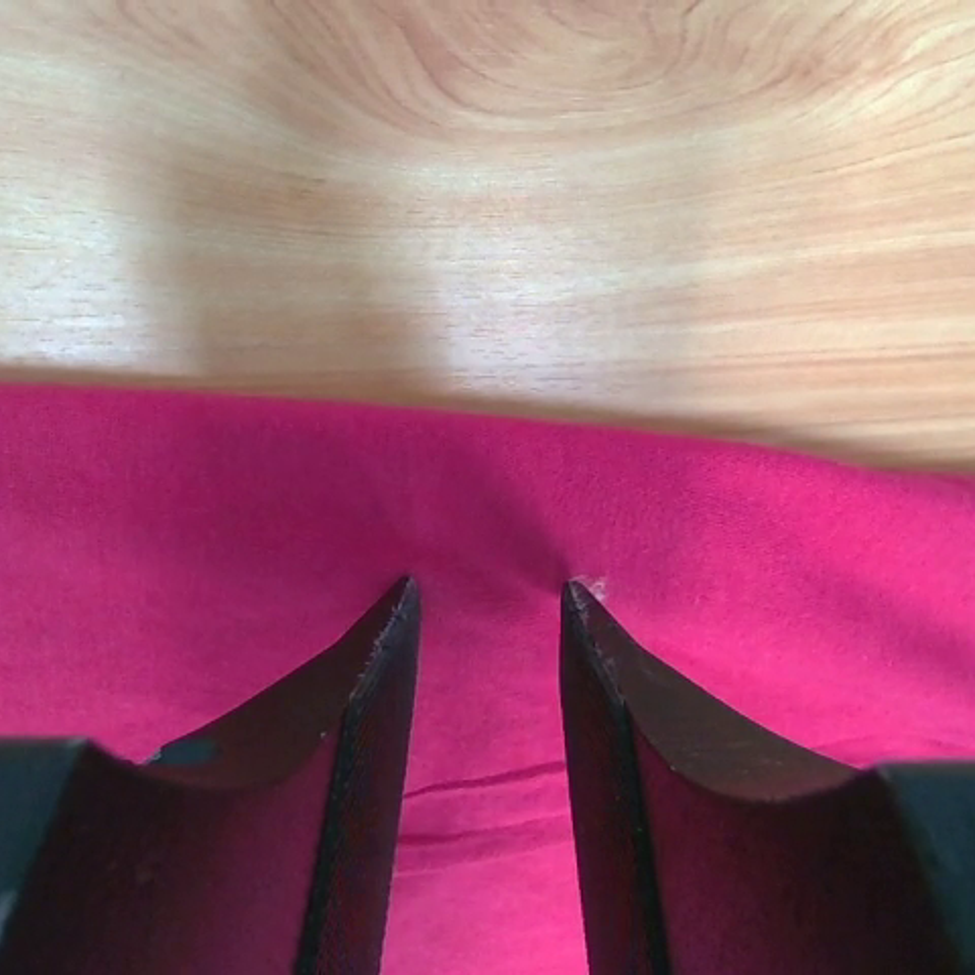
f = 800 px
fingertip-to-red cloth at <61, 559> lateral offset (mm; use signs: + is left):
70
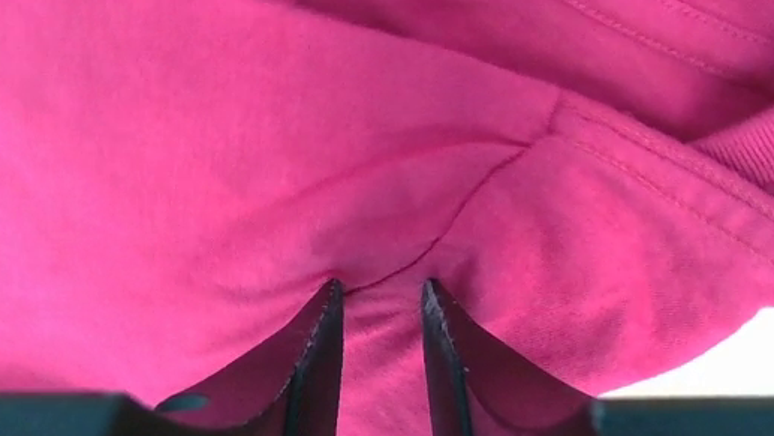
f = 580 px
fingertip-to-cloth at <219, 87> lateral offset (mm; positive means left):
37
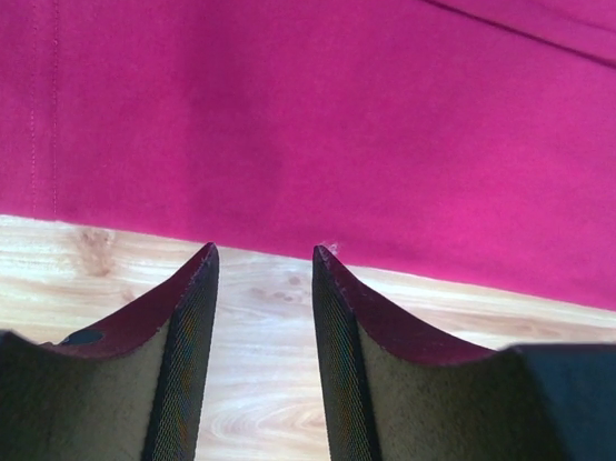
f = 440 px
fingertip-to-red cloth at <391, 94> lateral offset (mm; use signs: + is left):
-48
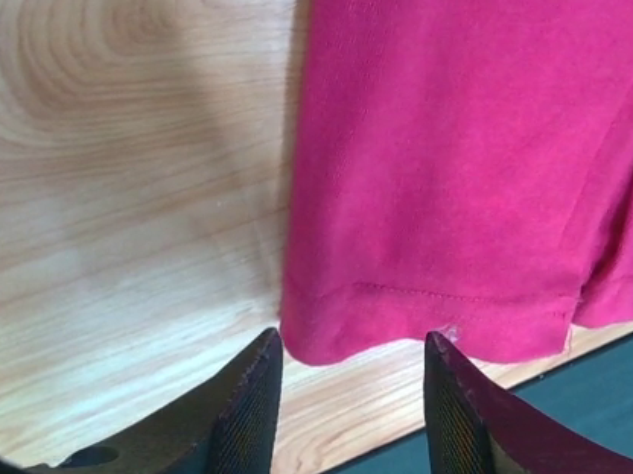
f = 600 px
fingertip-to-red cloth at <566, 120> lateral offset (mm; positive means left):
-57
